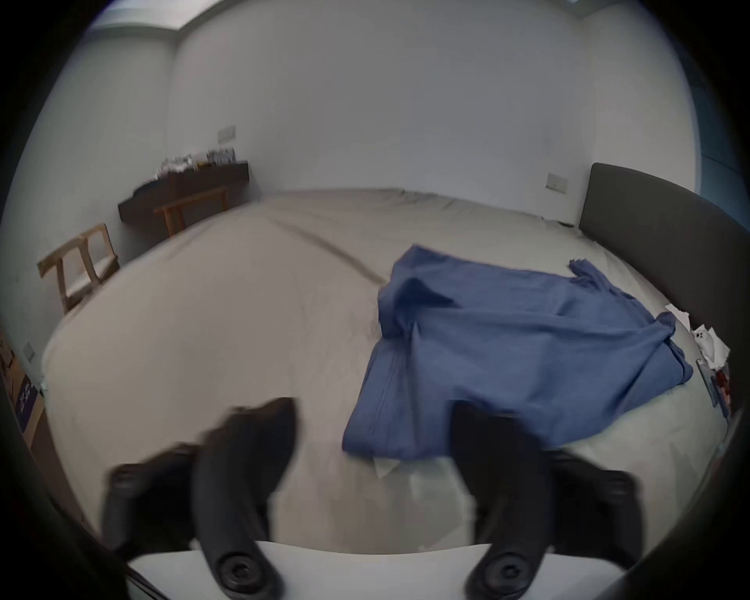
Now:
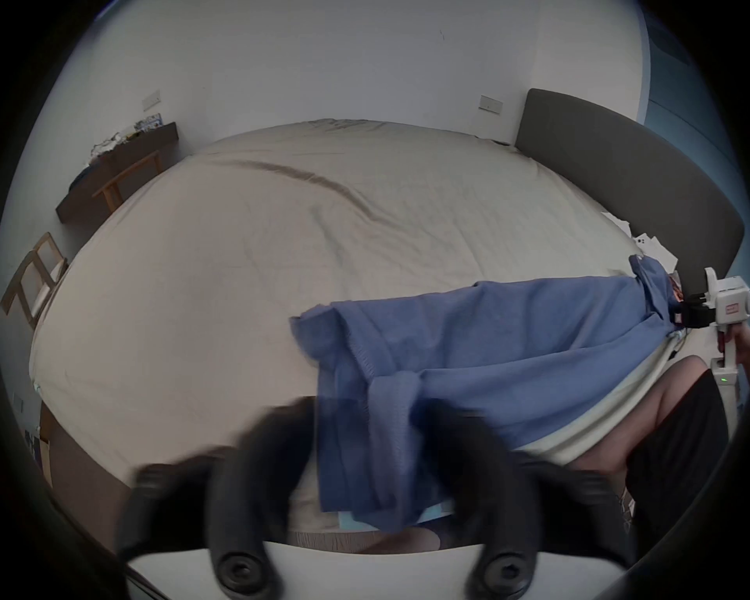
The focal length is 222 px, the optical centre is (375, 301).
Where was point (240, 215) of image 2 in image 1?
[291, 325]
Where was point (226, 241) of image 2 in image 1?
[269, 368]
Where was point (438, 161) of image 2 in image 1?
[519, 263]
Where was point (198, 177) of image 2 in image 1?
[256, 236]
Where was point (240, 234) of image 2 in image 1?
[288, 362]
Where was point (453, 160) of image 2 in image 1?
[533, 261]
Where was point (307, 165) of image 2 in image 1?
[377, 256]
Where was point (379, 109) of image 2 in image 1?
[448, 183]
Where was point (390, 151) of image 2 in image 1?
[467, 245]
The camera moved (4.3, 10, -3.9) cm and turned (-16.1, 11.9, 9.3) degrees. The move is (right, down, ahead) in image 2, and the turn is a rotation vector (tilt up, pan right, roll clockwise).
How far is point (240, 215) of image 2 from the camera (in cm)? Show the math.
Match in image 1: (291, 325)
Lens distortion: too large to triangulate
Depth ≈ 25.5 cm
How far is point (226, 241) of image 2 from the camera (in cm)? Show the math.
Match in image 1: (269, 368)
Lens distortion: too large to triangulate
Depth ≈ 21.8 cm
